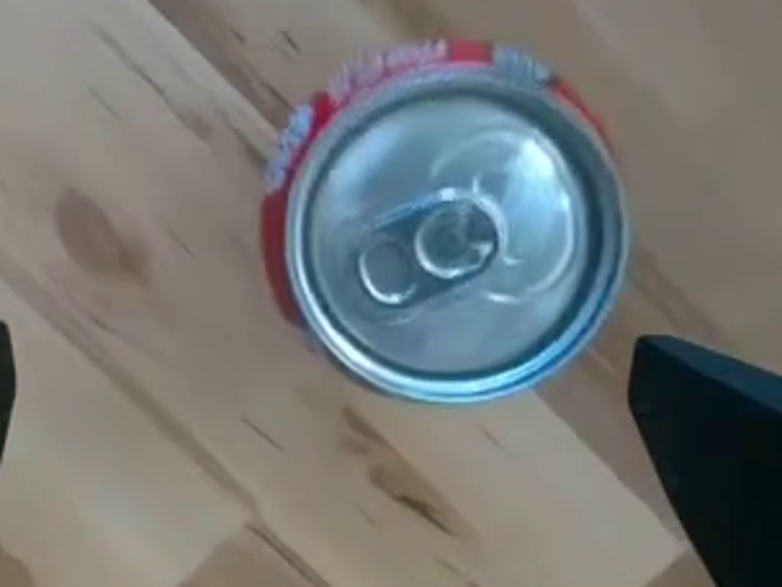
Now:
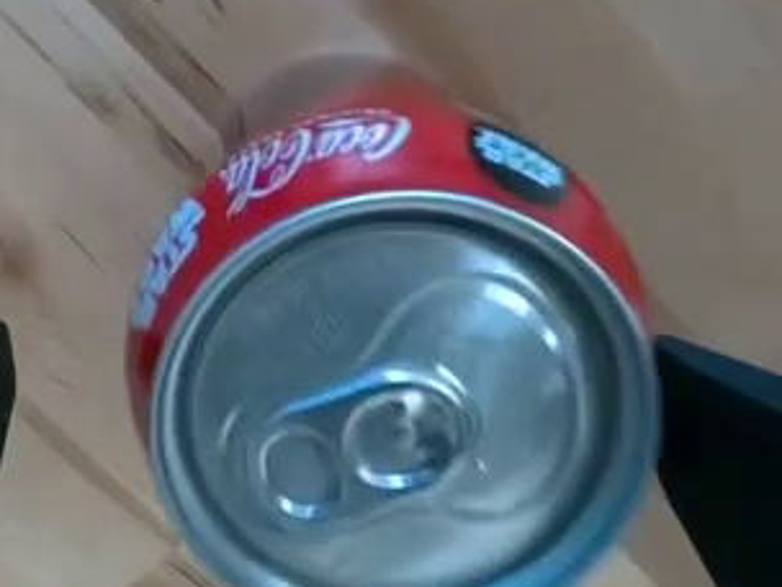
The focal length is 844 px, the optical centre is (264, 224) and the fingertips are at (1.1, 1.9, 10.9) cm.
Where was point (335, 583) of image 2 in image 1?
[414, 357]
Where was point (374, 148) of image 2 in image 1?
[424, 55]
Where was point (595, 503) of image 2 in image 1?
[593, 295]
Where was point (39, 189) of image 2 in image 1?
[148, 196]
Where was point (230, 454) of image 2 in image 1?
[340, 265]
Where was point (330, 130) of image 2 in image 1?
[394, 52]
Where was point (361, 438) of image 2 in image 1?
[428, 241]
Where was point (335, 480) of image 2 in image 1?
[412, 272]
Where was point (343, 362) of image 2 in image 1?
[414, 190]
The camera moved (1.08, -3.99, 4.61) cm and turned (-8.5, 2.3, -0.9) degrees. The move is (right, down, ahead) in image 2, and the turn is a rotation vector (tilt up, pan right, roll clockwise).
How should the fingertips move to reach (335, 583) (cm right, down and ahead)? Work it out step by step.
Same point in image 1: (414, 357)
Lens distortion: small
Without the rotation = (414, 357) rotated by (8.5, -2.3, 0.9) degrees = (377, 232)
Disparity in y = 232 - 583 = -351 px
Pixels from centre = 232 - 224 = 8 px
Depth = (focal length × move down - pixels from centre × move ahead) / disparity = (844 × (-3.99) - 8 × 4.61) / (-351) = (-3367.56 - 36.88) / (-351) = -3404.44 / (-351) = 9.7 cm
Right of the camera = (x - centre x) × depth / focal length = (335 - 264) × 9.7 / 844 = 0.8 cm
Down from the camera = (y - centre y) × depth / focal length = (583 - 224) × 9.7 / 844 = 4.1 cm
From the fingertips = (right, down, depth) - fingertips = (0.8, 4.1, 9.7) - (1.1, 1.9, 10.9) = (-0.3, 2.2, -1.2) cm
Would the fingertips close on that exact spot? maybe
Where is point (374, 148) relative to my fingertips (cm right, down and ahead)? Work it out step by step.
Same point in image 1: (424, 55)
Lens distortion: small
Without the rotation = (424, 55) rotated by (8.5, -2.3, 0.9) degrees = (399, -76)
Disparity in y = -76 - 148 = -224 px
Pixels from centre = -76 - 224 = -300 px
Depth = (focal length × move down - pixels from centre × move ahead) / disparity = (844 × (-3.99) - (-300) × 4.61) / (-224) = (-3367.56 - (-1383)) / (-224) = -1984.56 / (-224) = 8.9 cm
Right of the camera = (x - centre x) × depth / focal length = (374 - 264) × 8.9 / 844 = 1.2 cm
Down from the camera = (y - centre y) × depth / focal length = (148 - 224) × 8.9 / 844 = -0.8 cm
From the fingertips = (right, down, depth) - fingertips = (1.2, -0.8, 8.9) - (1.1, 1.9, 10.9) = (0.1, -2.7, -2.0) cm
Would the fingertips close on that exact spot? no
